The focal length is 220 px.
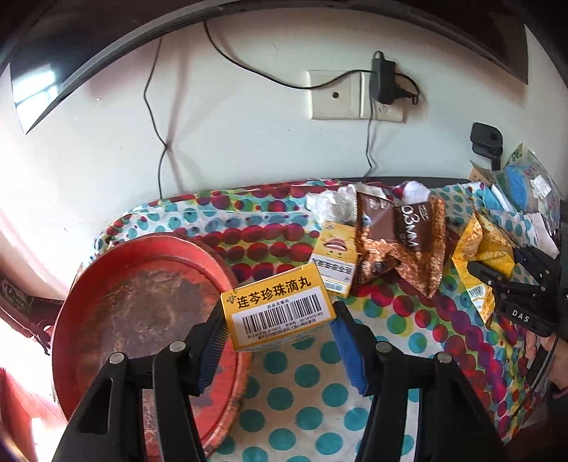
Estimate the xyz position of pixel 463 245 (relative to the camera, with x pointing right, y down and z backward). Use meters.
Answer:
(0.249, 0.002, -0.217)

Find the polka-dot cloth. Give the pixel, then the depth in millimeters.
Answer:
(301,391), 169 millimeters

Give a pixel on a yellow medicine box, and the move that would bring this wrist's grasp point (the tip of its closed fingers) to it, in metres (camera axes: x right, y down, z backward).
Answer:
(278,311), offset (0.000, -0.005, 0.035)

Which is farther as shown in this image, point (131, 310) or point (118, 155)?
point (118, 155)

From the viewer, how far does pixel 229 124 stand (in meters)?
0.296

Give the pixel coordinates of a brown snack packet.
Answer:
(401, 238)

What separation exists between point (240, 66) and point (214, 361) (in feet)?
1.083

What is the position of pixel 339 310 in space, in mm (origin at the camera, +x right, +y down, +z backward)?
(28, 31, -97)

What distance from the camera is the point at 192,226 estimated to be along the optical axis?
0.333 m

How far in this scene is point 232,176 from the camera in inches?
14.50

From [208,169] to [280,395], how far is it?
1.179 feet

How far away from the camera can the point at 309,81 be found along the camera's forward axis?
23.7 cm

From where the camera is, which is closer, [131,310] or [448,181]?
[131,310]

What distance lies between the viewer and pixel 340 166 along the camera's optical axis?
0.336m

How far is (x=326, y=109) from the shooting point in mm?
265

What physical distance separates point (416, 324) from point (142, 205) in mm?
467

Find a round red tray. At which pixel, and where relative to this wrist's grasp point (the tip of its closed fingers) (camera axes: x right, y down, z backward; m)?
(117,302), offset (-0.243, 0.052, -0.120)

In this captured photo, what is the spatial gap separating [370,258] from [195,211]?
10.40 inches

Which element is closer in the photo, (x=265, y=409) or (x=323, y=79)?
(x=265, y=409)

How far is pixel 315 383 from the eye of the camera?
0.567 ft

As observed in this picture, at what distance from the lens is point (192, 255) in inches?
10.60
